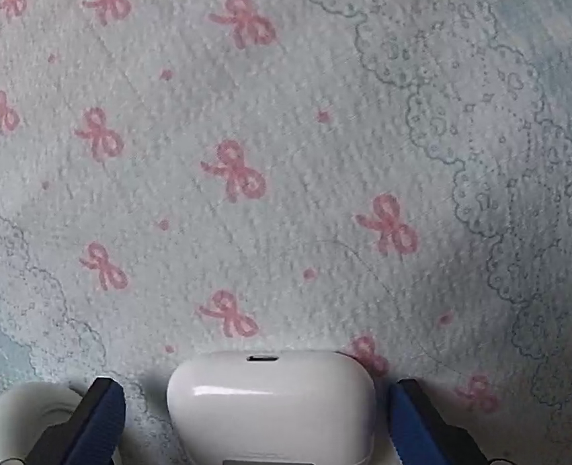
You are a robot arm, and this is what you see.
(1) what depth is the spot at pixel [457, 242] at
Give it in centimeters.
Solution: 9.7 centimeters
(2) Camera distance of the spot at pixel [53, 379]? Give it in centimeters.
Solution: 12.2 centimeters
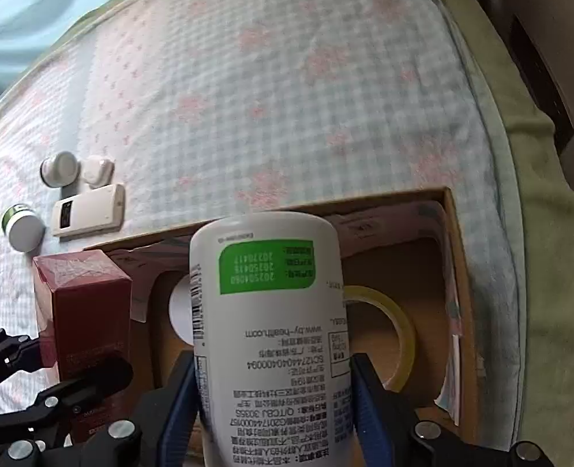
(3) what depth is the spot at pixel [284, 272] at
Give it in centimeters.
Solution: 9.0 centimeters
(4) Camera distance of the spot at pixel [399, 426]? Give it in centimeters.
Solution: 7.3 centimeters
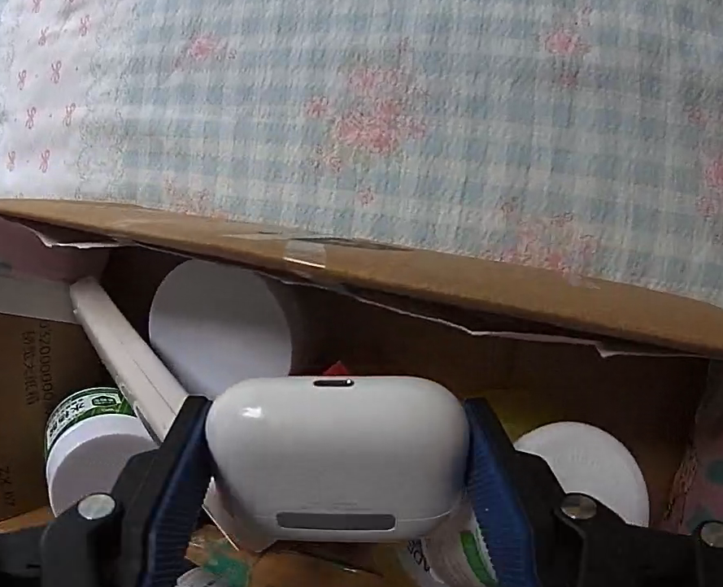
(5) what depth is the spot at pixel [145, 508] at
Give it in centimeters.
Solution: 7.4 centimeters
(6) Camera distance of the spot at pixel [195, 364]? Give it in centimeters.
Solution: 19.4 centimeters
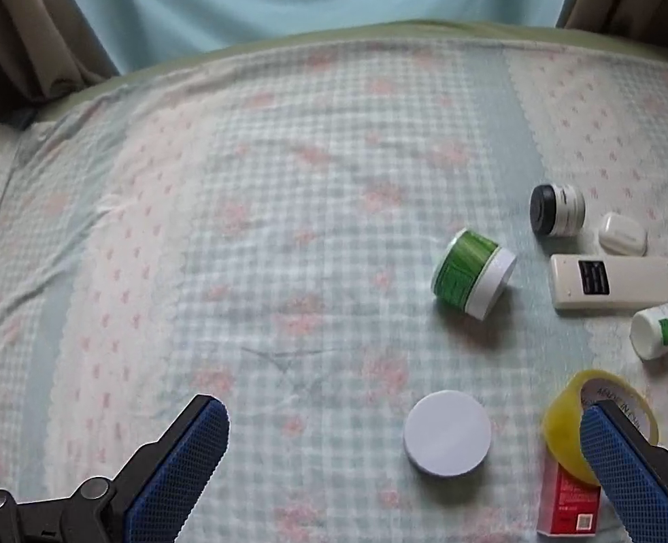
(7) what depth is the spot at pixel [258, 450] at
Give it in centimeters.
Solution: 35.1 centimeters
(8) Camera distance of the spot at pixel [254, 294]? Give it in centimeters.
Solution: 42.7 centimeters
